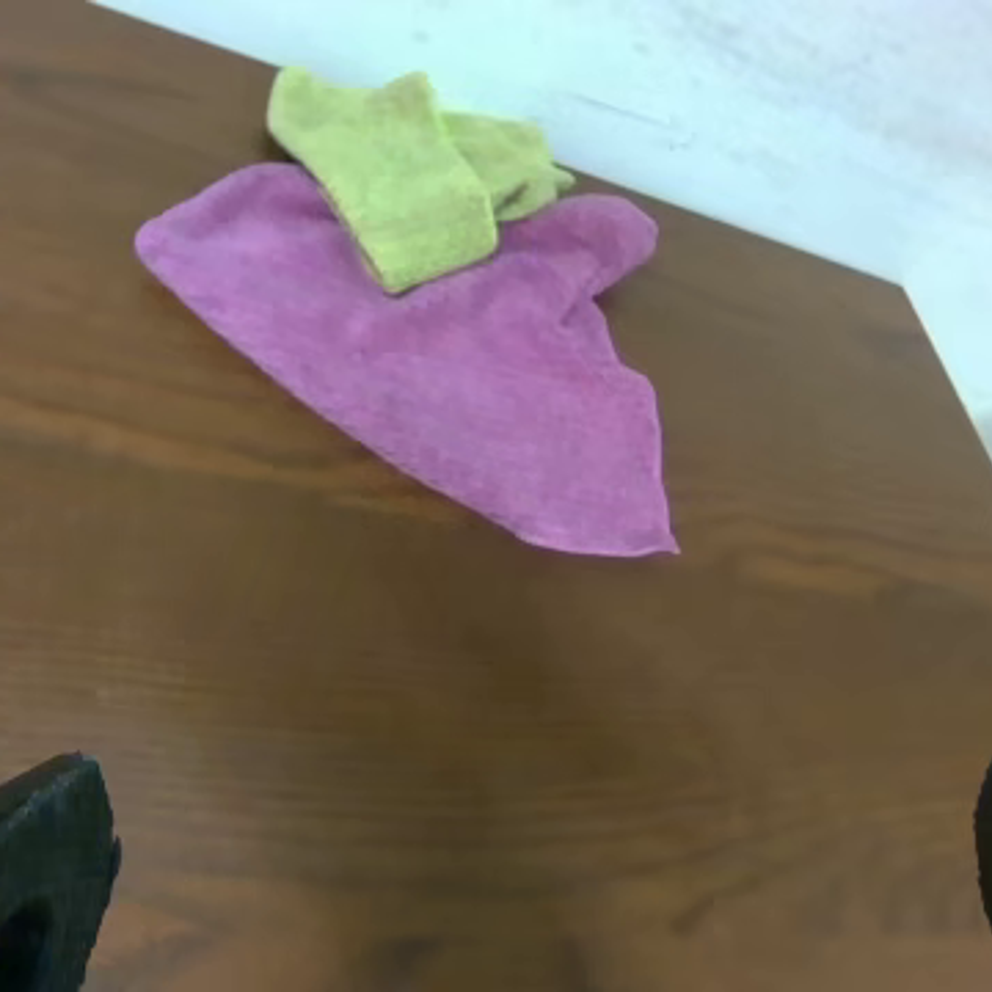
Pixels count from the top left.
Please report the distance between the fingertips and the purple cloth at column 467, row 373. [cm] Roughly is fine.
40 centimetres.

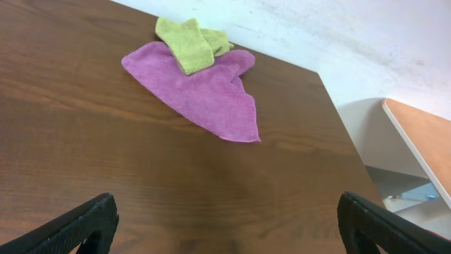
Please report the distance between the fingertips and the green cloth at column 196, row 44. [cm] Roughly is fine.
45 centimetres.

